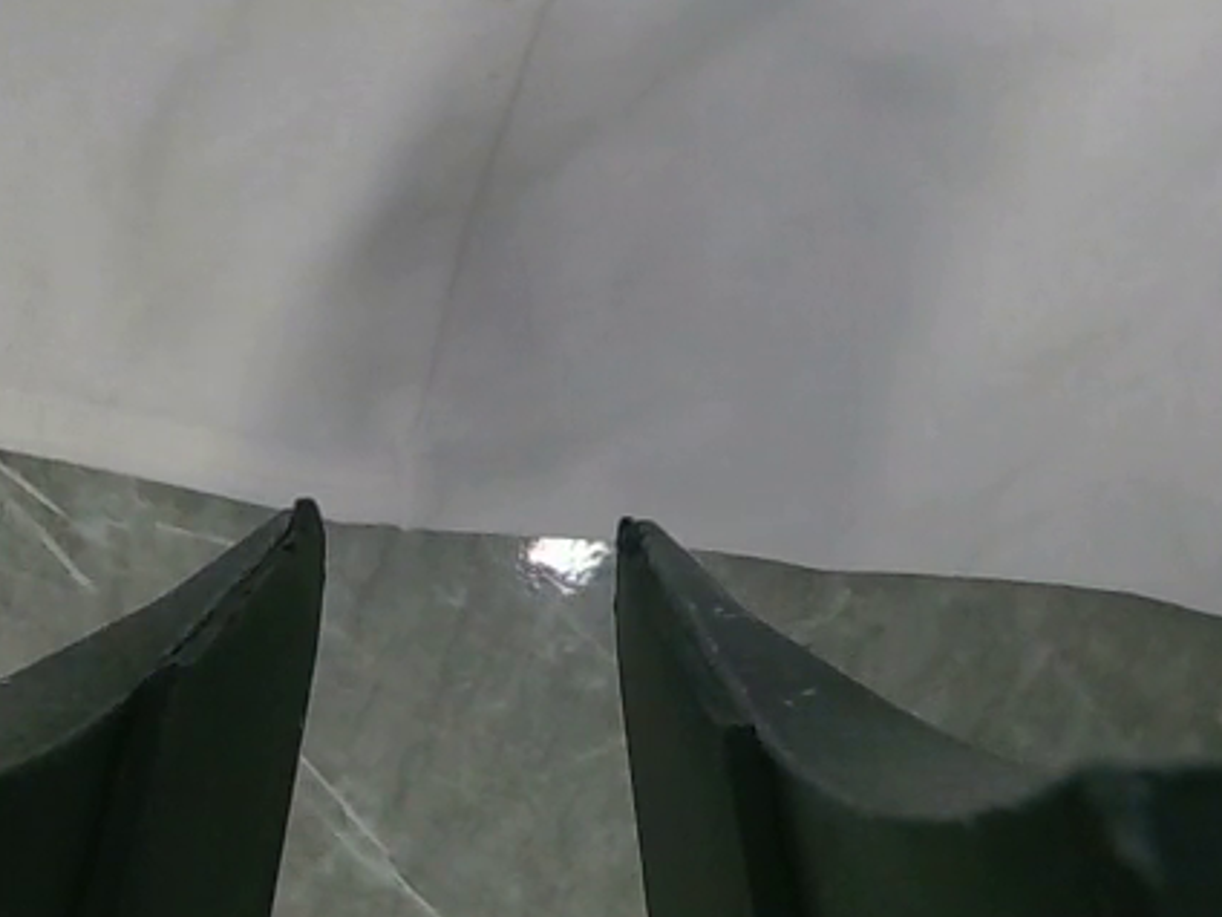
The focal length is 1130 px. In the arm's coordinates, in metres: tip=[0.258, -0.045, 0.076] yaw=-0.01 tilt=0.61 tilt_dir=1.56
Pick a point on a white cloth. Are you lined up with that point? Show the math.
White cloth: at (851, 139)
Going straight down, the gripper lands at: (482, 407)
Gap right in the image ≈ 0.065 m
Gap up in the image ≈ 0.051 m
Image right, in the arm's axes = (cos(yaw), sin(yaw)) = (cos(-0.01), sin(-0.01)) = (1.000, -0.010)
Image up, in the arm's axes = (-sin(yaw), cos(yaw)) = (0.010, 1.000)
Move = gap right * image right + gap up * image up = 0.065 * (1.000, -0.010) + 0.051 * (0.010, 1.000) = (0.066, 0.050) m
New position = tip + move = (0.258, -0.045) + (0.066, 0.050) = (0.324, 0.005) m
Distance to move = sqrt(0.066^2 + 0.050^2) = 0.083 m
Lined up (within 0.02 m)? 0.083 >= 0.02, so no
